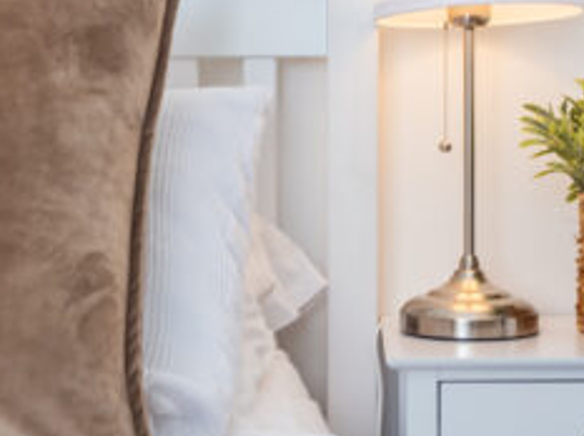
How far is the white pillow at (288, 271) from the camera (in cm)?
124.7
